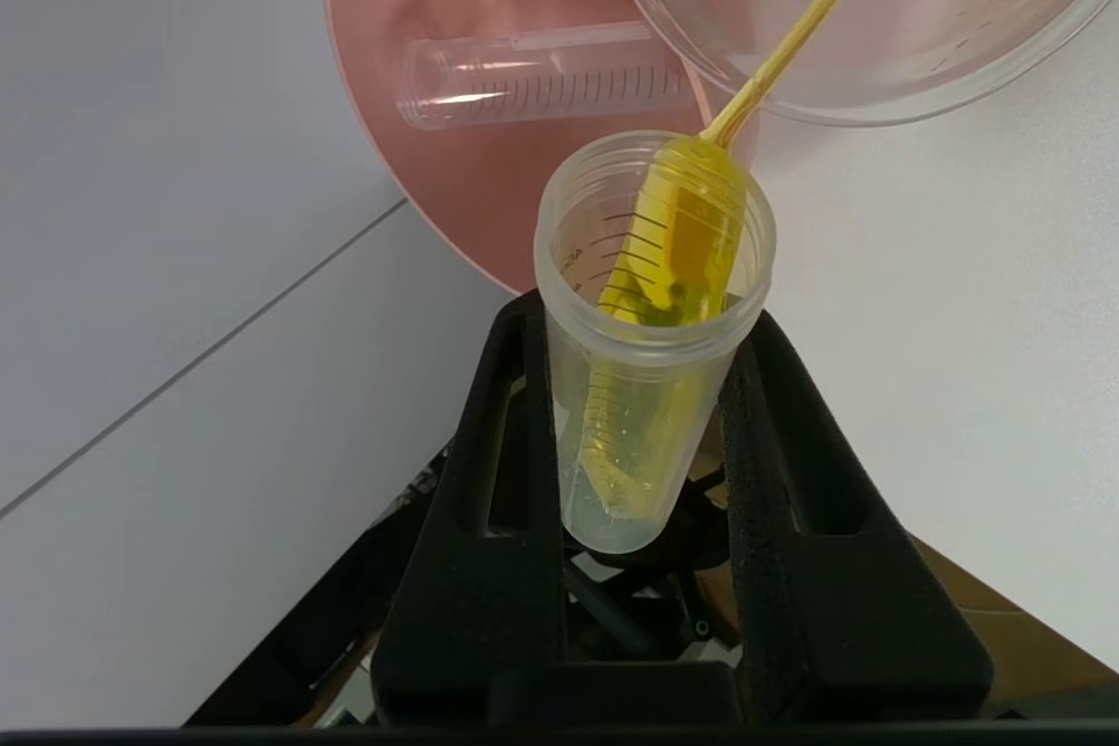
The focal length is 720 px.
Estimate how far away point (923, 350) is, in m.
0.277
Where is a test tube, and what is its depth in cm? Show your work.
Location: (577, 72)
Endpoints: (538, 32), (546, 119)
Apparent span = √((546 - 538)² + (119 - 32)²) = 87 px
Physical span ≈ 2.8 cm
Distance = focal length · physical span / apparent span = 720 · 2.8 / 87 = 23.2 cm
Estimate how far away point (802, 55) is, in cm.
23.4
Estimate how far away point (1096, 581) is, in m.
0.302
